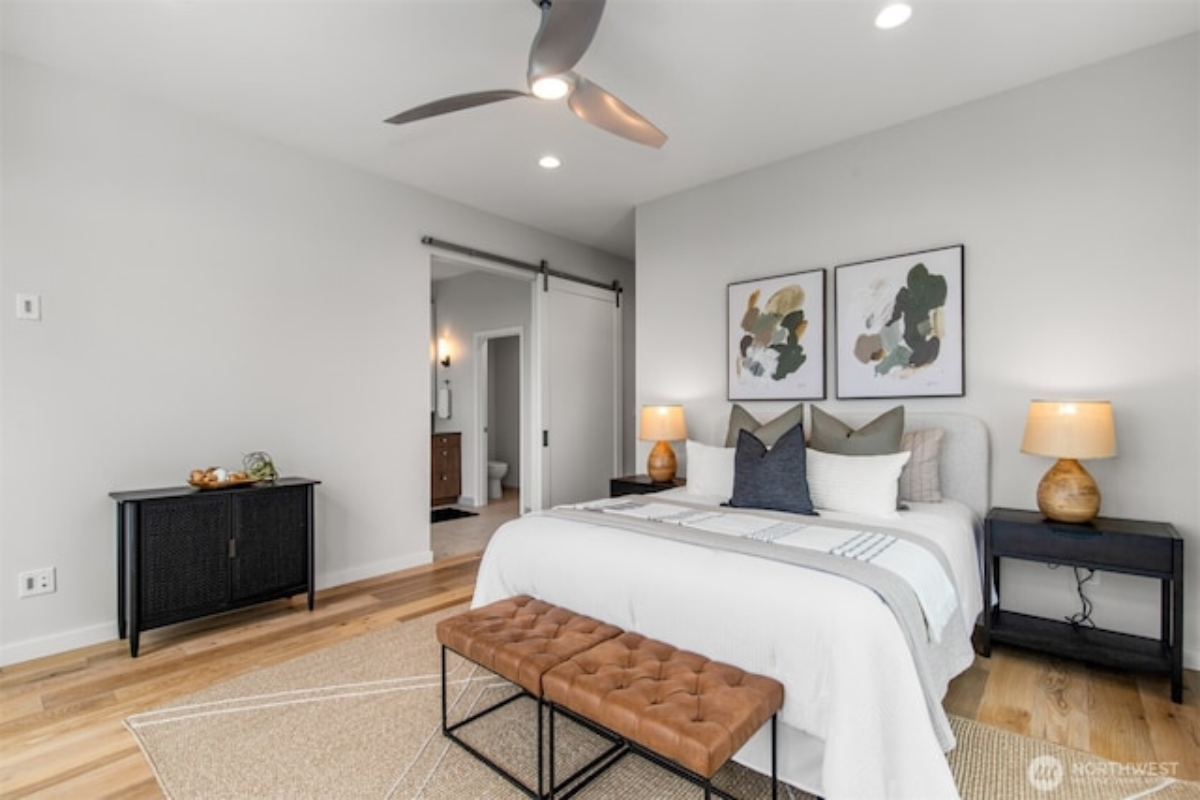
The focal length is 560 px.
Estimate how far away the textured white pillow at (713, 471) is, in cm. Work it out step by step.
Opposite edges: (710, 445), (710, 499)
Real size ≈ 32.4 cm
Size in the image = 499 - 445 = 54 px
Distance from the camera = focal length * real size / size in the image = 560 * 32.4 / 54 = 336.0 cm
